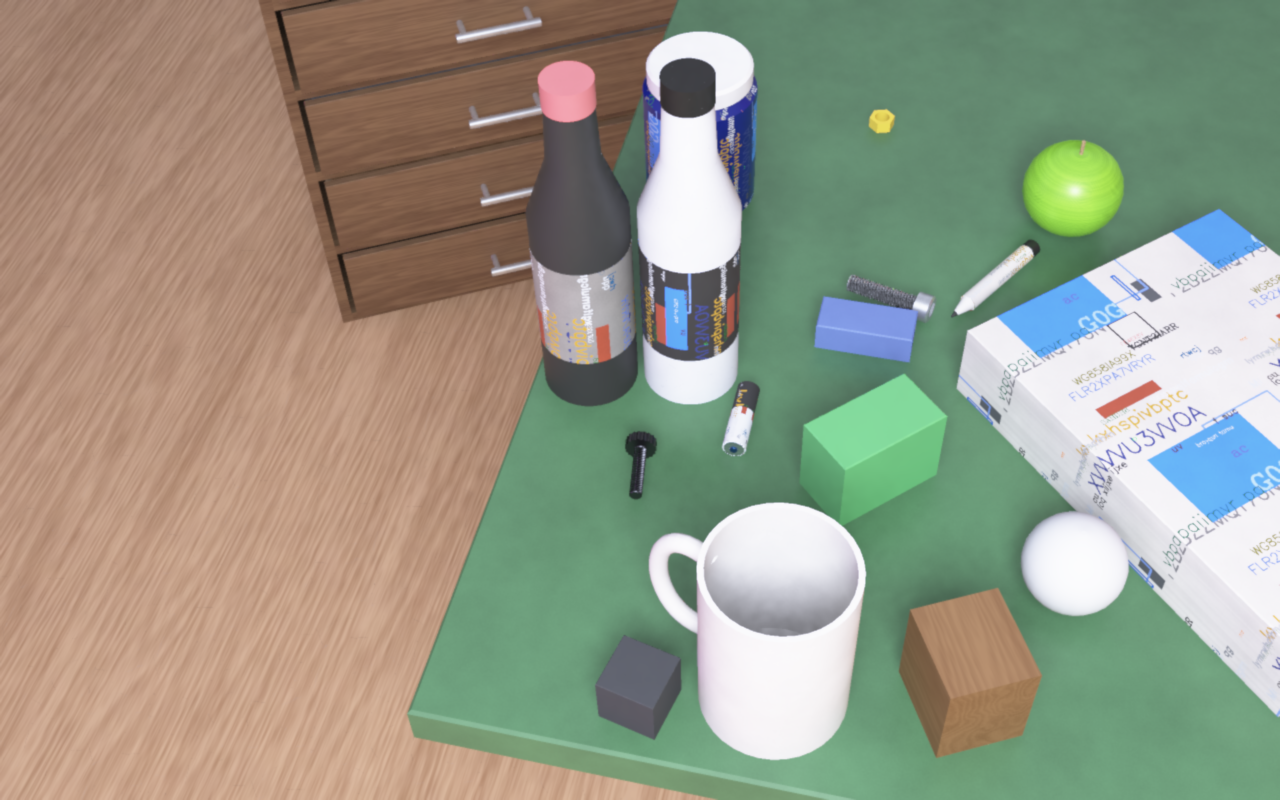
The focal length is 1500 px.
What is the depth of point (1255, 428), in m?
0.849
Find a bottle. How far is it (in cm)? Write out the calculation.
Location: (689, 246)
Edge pixels: (638, 231), (740, 231)
Size in the image = 740 − 638 = 102 px
Real size ≈ 5.8 cm
Distance from the camera = focal length × real size ÷ size in the image = 1500 × 5.8 ÷ 102 = 85.3 cm
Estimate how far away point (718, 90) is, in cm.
96.8
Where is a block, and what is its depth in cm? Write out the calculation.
Location: (968, 672)
Edge pixels: (951, 600), (988, 743)
Size in the image = √((988 − 951)² + (743 − 600)²) = 148 px
Real size ≈ 7.8 cm
Distance from the camera = focal length × real size ÷ size in the image = 1500 × 7.8 ÷ 148 = 79.1 cm
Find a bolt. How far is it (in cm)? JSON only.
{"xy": [639, 453], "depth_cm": 90.5}
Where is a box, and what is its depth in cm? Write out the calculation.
Location: (866, 329)
Edge pixels: (817, 321), (913, 336)
Size in the image = √((913 − 817)² + (336 − 321)²) = 97 px
Real size ≈ 6.2 cm
Distance from the camera = focal length × real size ÷ size in the image = 1500 × 6.2 ÷ 97 = 95.9 cm
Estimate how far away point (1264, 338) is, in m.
0.893
